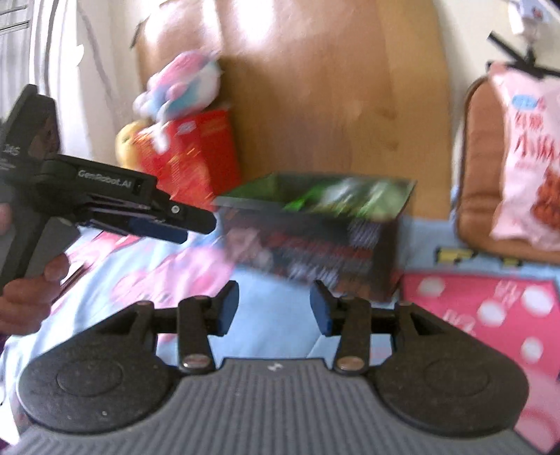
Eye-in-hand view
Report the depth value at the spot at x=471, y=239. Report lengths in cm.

26.5 cm

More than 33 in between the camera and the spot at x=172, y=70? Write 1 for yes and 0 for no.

0

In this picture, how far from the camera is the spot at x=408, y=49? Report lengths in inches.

11.0 in

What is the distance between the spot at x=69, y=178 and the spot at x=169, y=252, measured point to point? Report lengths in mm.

271 mm

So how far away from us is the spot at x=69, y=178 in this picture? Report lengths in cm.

10.5 cm

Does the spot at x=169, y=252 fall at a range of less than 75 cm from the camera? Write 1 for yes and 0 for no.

1

